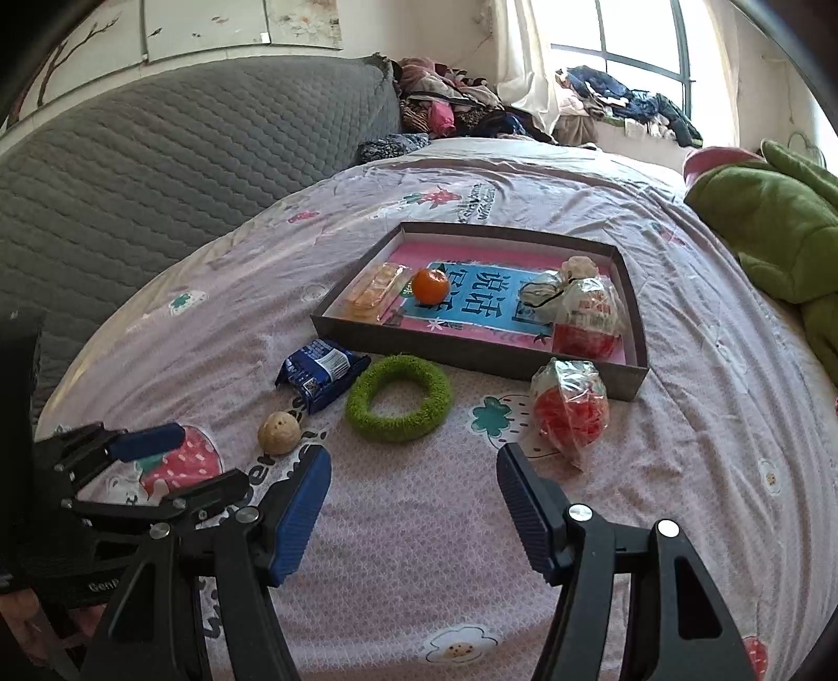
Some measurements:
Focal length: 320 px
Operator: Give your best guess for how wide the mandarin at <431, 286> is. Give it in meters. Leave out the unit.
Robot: 0.039
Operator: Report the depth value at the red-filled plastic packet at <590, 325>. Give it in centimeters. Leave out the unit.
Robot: 20.9
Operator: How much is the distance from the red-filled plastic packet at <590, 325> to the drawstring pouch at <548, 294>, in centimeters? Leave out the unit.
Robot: 8.2
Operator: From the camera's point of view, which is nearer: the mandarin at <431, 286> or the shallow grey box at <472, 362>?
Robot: shallow grey box
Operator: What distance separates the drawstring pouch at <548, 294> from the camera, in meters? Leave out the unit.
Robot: 0.281
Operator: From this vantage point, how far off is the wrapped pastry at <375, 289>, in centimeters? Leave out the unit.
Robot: 31.6
